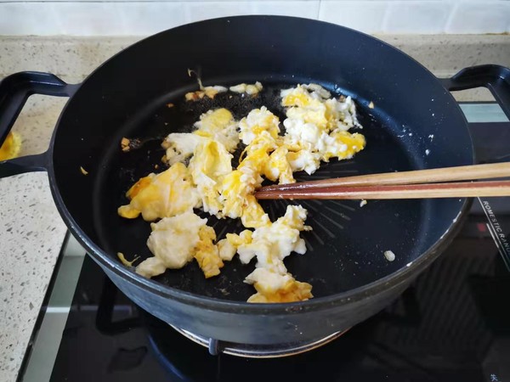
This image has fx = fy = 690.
Question: is the pan rim thinner than 0.1 metres across
Format: JSON
Answer: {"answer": false}

Question: how wide the scrambled egg seen at <239, 186> is, in meters? Format: JSON
Answer: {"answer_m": 0.193}

Question: Based on this photo, what's the distance between the stove burner ring seen at <257, 347> and the yellow egg yolk piece seen at <161, 195>, in meters? Format: JSON
Answer: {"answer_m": 0.146}

Question: Which is closer to where the photo was taken from, the scrambled egg seen at <239, 186> or the pan rim? Format: JSON
Answer: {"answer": "pan rim"}

Question: Tell me how far into the scene the yellow egg yolk piece seen at <161, 195> sits, measured from the camera. Measure in meters. Format: JSON
Answer: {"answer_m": 0.558}

